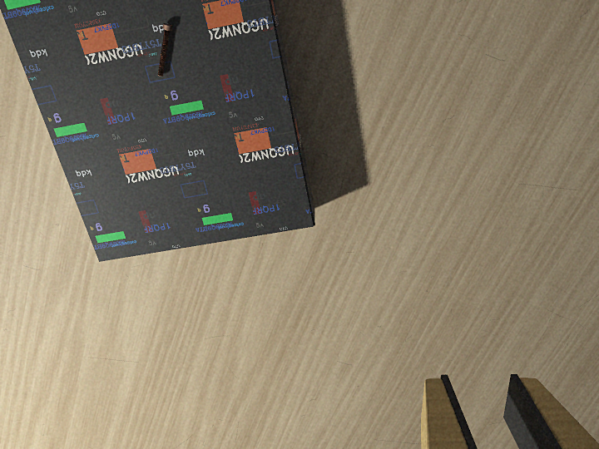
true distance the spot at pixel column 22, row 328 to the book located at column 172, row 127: 7.9 in
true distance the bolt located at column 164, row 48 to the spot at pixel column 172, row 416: 10.8 in
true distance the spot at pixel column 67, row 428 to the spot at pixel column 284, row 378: 7.0 in
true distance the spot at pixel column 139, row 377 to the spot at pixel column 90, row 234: 5.2 in
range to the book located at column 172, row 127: 11.1 in
